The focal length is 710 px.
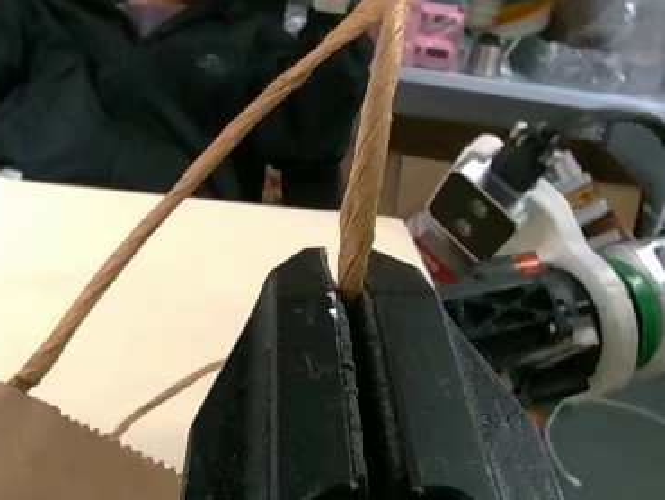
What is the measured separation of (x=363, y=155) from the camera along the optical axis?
8.6 centimetres

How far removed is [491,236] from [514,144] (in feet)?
0.14

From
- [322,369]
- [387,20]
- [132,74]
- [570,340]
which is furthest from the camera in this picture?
[132,74]

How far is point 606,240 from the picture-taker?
13.70 inches

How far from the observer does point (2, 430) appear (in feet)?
0.47

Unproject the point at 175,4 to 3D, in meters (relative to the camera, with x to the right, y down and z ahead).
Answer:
(-0.236, -0.370, 1.041)

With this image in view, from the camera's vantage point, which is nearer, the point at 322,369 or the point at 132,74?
the point at 322,369

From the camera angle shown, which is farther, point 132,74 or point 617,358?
point 132,74

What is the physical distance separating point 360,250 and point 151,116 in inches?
34.20

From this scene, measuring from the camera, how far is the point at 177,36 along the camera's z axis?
970mm

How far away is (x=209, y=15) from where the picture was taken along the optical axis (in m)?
1.02

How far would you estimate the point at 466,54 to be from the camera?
153.5 cm

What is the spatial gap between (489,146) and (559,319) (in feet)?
0.28

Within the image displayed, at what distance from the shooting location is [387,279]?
0.270ft

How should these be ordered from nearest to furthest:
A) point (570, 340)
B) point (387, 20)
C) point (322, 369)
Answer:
point (322, 369), point (387, 20), point (570, 340)

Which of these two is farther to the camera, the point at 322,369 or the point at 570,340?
the point at 570,340

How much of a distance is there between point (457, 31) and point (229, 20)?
61.0 centimetres

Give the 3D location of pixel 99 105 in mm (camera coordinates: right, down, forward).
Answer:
(-299, -187, 889)

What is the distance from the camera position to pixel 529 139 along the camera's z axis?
1.024 feet

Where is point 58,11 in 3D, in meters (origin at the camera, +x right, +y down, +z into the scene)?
(-0.383, -0.335, 0.953)

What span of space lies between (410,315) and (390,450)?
0.02 meters

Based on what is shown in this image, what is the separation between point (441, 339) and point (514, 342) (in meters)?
0.22

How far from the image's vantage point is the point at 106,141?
0.86m
